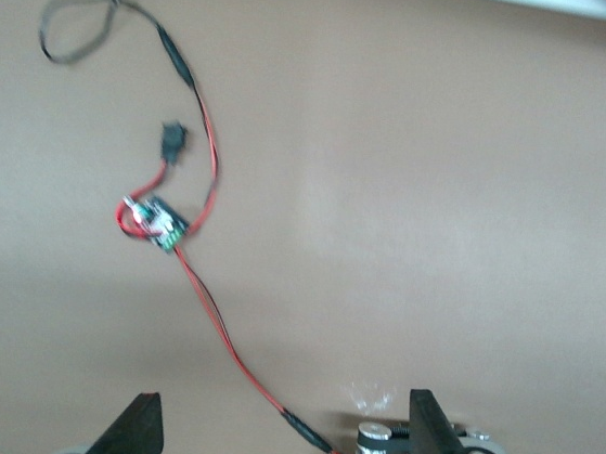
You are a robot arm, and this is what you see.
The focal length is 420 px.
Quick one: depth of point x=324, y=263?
Approx. 41.5 cm
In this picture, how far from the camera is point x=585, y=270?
Approx. 41.4 cm
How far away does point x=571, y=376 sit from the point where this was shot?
Approx. 40.5 cm
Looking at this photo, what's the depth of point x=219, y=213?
Approx. 41.9 cm
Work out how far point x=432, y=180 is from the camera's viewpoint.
Approx. 42.2 cm
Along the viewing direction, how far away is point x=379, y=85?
Approx. 43.0 cm
